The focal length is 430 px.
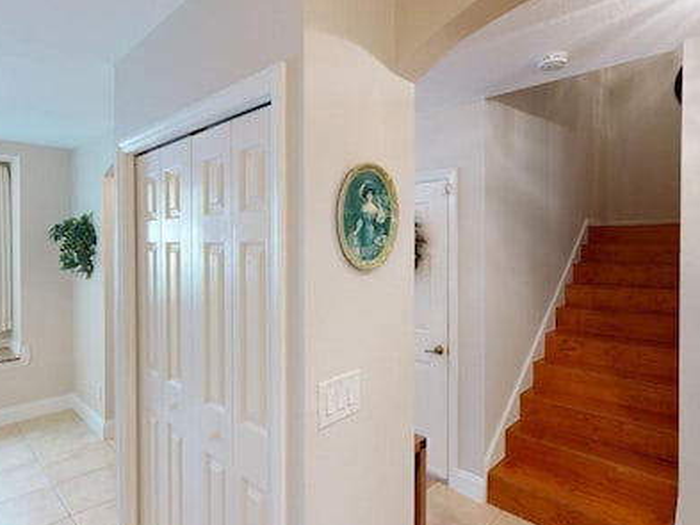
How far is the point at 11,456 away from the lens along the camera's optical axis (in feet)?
10.5

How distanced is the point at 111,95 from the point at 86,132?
1057 mm

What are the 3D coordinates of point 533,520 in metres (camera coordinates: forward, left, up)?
(2.53, -1.04, -1.46)

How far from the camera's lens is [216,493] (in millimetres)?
1550

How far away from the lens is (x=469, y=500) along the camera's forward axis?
274 centimetres

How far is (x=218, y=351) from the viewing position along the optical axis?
1.52m

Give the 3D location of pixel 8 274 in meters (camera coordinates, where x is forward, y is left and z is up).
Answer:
(3.92, 3.15, -0.10)

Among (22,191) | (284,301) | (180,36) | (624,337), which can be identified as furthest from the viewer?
(22,191)

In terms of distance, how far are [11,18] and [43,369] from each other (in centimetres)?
333

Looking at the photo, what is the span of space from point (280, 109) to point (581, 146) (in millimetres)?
3590

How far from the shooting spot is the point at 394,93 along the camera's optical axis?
1371mm

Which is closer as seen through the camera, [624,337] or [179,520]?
[179,520]

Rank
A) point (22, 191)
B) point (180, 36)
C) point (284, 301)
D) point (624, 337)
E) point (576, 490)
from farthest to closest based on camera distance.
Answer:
point (22, 191), point (624, 337), point (576, 490), point (180, 36), point (284, 301)

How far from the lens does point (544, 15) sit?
1.64 metres

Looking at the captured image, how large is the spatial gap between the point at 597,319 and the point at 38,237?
15.5ft

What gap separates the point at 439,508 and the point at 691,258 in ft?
6.36

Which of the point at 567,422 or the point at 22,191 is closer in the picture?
the point at 567,422

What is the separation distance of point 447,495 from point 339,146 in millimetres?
2497

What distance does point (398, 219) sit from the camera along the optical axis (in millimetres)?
1384

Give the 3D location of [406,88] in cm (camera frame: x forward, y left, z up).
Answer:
(142, -19, 59)

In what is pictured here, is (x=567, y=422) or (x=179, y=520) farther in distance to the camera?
(x=567, y=422)

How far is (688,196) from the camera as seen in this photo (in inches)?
74.8

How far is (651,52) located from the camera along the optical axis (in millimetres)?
2003
